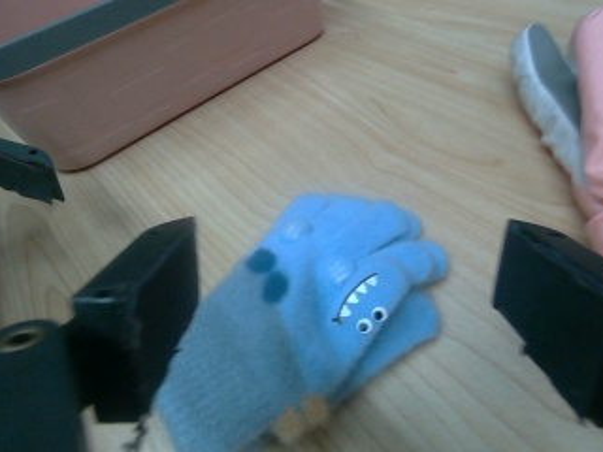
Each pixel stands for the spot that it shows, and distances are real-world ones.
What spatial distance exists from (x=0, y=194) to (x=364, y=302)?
0.855ft

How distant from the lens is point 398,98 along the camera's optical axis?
27.2 centimetres

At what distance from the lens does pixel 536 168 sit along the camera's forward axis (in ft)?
0.699

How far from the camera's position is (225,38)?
0.939 ft

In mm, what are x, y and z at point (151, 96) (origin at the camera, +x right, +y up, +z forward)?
(-101, 87, 276)

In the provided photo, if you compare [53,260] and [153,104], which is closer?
[53,260]

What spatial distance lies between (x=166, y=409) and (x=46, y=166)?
0.373 ft

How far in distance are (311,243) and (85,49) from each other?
6.76 inches

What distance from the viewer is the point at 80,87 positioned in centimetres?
24.3

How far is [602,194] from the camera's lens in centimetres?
16.4

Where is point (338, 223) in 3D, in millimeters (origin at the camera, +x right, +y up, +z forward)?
(18, 1, 194)

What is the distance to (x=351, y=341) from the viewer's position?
160 millimetres

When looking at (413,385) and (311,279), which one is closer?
(413,385)

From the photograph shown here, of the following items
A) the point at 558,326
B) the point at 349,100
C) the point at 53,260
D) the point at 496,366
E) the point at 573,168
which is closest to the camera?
the point at 558,326

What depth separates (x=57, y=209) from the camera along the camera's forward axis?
10.14 inches

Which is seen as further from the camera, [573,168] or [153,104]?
[153,104]

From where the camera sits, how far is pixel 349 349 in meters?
0.159

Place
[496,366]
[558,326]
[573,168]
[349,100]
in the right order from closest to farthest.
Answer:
[558,326] → [496,366] → [573,168] → [349,100]

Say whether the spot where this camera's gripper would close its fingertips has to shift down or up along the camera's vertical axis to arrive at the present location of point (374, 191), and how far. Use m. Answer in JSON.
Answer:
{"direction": "up", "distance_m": 0.025}

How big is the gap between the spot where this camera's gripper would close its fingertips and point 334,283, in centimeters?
6.4

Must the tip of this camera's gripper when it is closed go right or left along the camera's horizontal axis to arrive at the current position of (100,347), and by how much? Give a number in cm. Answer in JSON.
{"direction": "left", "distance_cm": 4.2}

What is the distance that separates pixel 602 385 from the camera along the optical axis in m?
0.066

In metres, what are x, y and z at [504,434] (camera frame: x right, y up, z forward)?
(0.070, -0.072, 0.140)

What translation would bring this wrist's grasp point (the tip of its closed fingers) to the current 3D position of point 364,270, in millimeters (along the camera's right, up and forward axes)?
(16, -12, 61)

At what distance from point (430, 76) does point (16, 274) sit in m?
0.286

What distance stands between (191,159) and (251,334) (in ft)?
0.478
